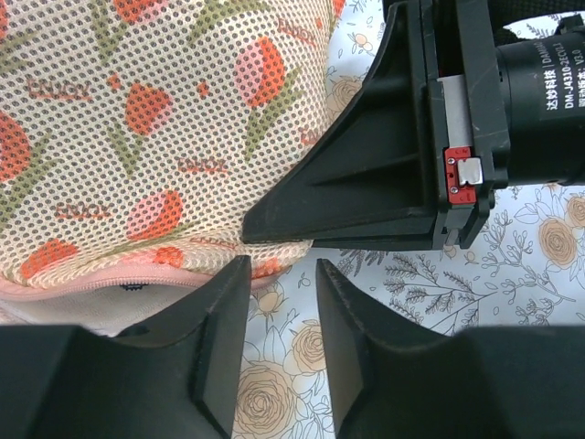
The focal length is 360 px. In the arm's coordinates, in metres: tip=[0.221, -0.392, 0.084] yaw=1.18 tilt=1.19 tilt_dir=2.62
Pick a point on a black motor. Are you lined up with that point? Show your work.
Black motor: at (540, 101)
Where the gripper would land, going straight down: (272, 271)
Offset right in the image ≈ 0.071 m
Offset up in the image ≈ 0.051 m
Image right, in the arm's axes = (cos(yaw), sin(yaw)) = (cos(1.18), sin(1.18)) = (0.381, 0.925)
Image up, in the arm's axes = (-sin(yaw), cos(yaw)) = (-0.925, 0.381)
Move = offset right · image right + offset up · image up = 0.071 · (0.381, 0.925) + 0.051 · (-0.925, 0.381) = (-0.020, 0.085) m
Goal = tip + move = (0.221, -0.392) + (-0.020, 0.085) = (0.201, -0.307) m
Length of the move = √((-0.020)² + 0.085²) = 0.087 m
Lined up (within 0.02 m)? 0.087 ≥ 0.02, so no
